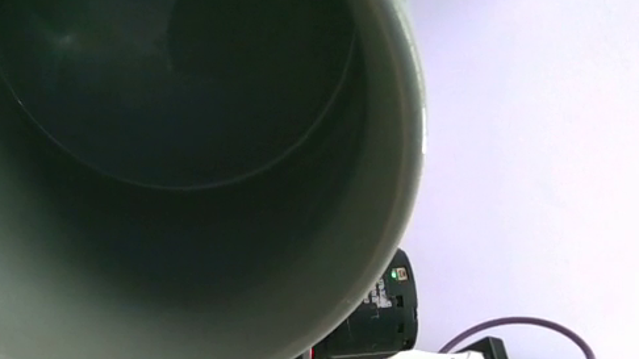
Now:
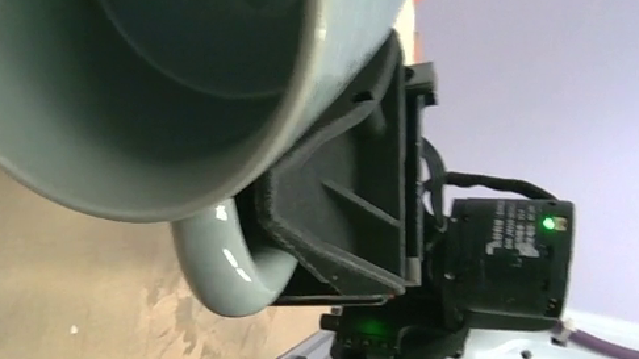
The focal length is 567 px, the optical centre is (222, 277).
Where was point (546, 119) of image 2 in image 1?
hidden
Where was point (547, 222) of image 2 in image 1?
moved
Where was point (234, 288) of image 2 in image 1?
moved
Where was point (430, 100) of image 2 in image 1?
moved
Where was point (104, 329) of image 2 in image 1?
out of view
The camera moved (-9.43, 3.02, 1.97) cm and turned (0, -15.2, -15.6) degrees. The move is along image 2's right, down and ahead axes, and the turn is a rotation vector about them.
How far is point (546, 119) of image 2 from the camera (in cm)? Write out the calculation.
Same point in image 1: hidden, so can't triangulate
Estimated depth ~ 68.5 cm
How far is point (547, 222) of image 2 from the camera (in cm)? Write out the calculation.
Same point in image 1: it moved, so can't triangulate
Estimated depth ~ 24.6 cm
